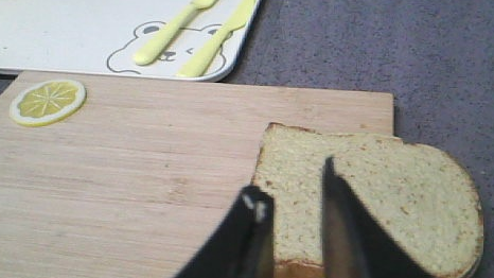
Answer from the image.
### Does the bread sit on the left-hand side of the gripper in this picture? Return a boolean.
False

